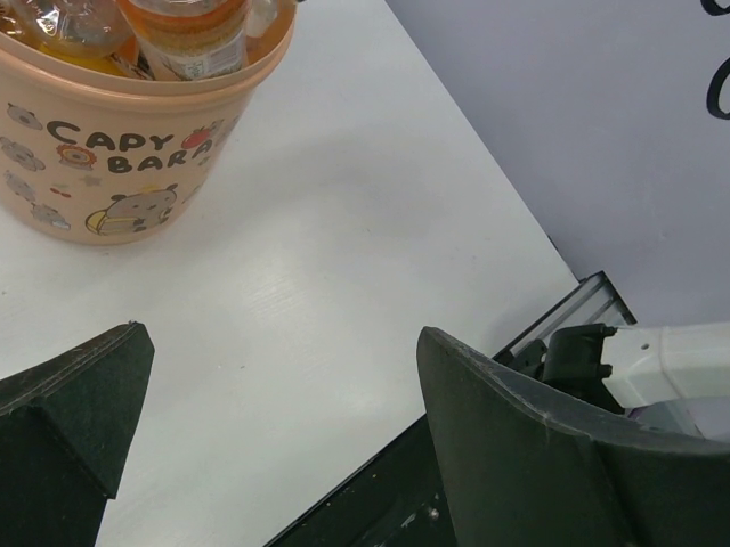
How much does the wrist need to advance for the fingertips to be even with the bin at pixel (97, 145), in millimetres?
172
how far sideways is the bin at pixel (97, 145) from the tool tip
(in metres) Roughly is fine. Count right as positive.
-0.12
